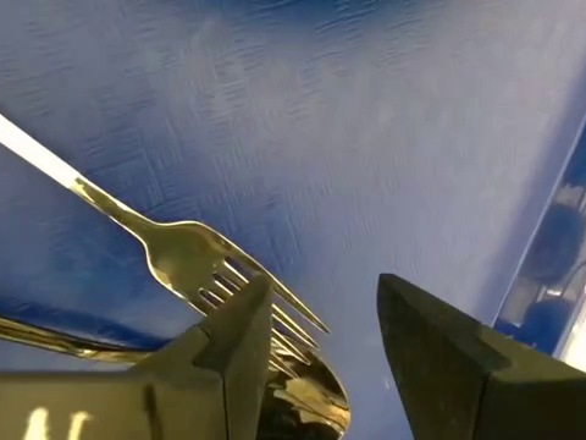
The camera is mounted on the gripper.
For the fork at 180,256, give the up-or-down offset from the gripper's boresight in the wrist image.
0.6 centimetres up

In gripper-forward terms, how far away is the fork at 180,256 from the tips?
roughly 0.9 centimetres

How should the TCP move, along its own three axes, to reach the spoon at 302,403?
0.5 centimetres to the left, then 4.8 centimetres down, then 0.7 centimetres forward

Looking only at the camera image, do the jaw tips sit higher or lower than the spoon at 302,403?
higher

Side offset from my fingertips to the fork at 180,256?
4.1 centimetres to the left

